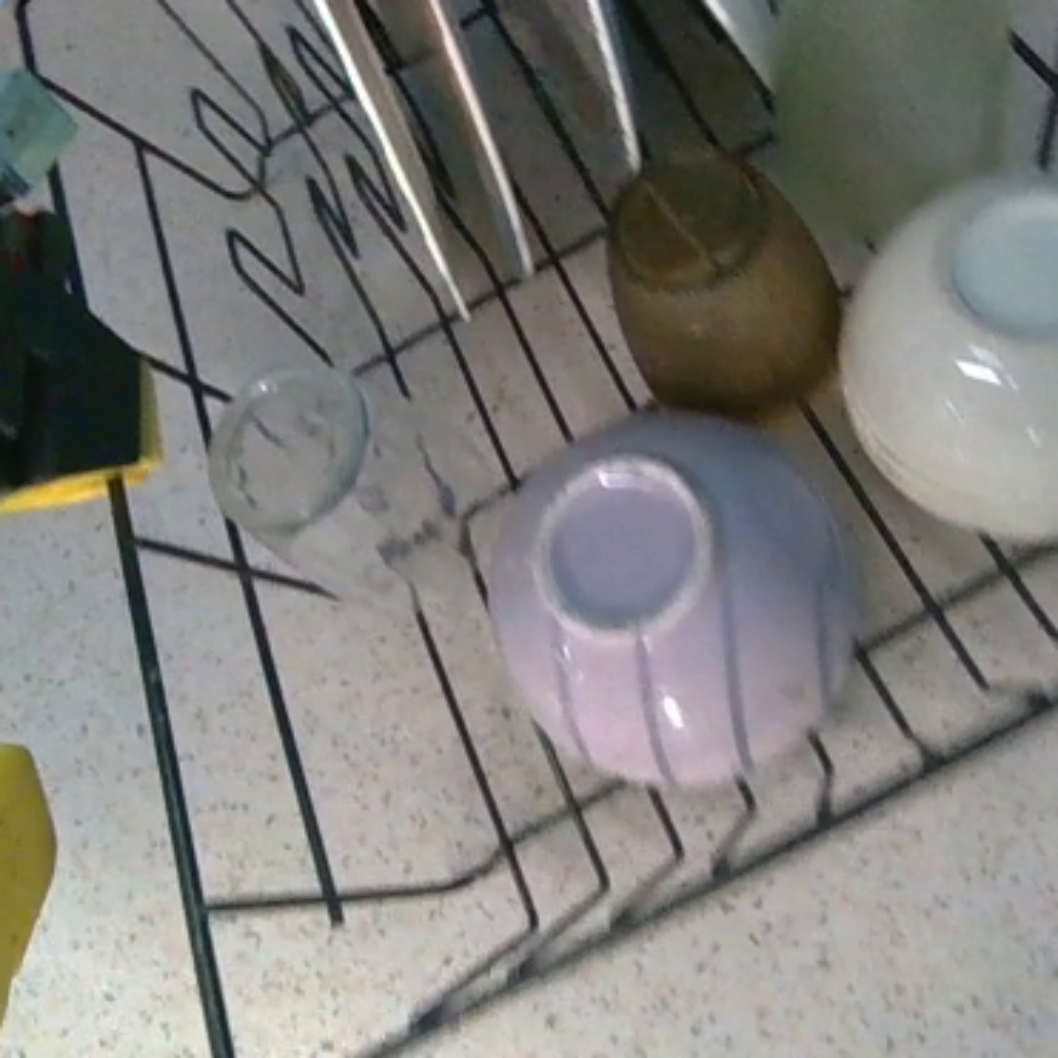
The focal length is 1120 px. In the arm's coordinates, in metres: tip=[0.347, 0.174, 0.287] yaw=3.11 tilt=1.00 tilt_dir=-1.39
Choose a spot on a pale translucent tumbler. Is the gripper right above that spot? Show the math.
Pale translucent tumbler: at (894, 72)
Spot straight below the gripper: (895, 938)
Offset right in the picture ≈ 0.040 m
Offset up in the picture ≈ 0.219 m
Picture right, in the arm's axes = (cos(yaw), sin(yaw)) = (cos(3.11), sin(3.11)) = (-1.000, 0.032)
Picture up, in the arm's axes = (-sin(yaw), cos(yaw)) = (-0.032, -1.000)
Move = offset right × picture right + offset up × picture up = 0.040 × (-1.000, 0.032) + 0.219 × (-0.032, -1.000) = (-0.047, -0.218) m
Goal = tip + move = (0.347, 0.174) + (-0.047, -0.218) = (0.300, -0.044) m
Length of the move = √((-0.047)² + (-0.218)²) = 0.223 m
Lined up (within 0.02 m)? 0.223 ≥ 0.02, so no
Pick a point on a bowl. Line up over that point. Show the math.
Bowl: at (671, 574)
Spot straight below the gripper: (895, 938)
Offset right in the picture ≈ -0.038 m
Offset up in the picture ≈ 0.082 m
Picture right, in the arm's axes = (cos(yaw), sin(yaw)) = (cos(3.11), sin(3.11)) = (-1.000, 0.032)
Picture up, in the arm's axes = (-sin(yaw), cos(yaw)) = (-0.032, -1.000)
Move = offset right × picture right + offset up × picture up = -0.038 × (-1.000, 0.032) + 0.082 × (-0.032, -1.000) = (0.035, -0.083) m
Goal = tip + move = (0.347, 0.174) + (0.035, -0.083) = (0.382, 0.091) m
Length of the move = √(0.035² + (-0.083)²) = 0.090 m
Already lined up (within 0.02 m)? 0.090 ≥ 0.02, so no
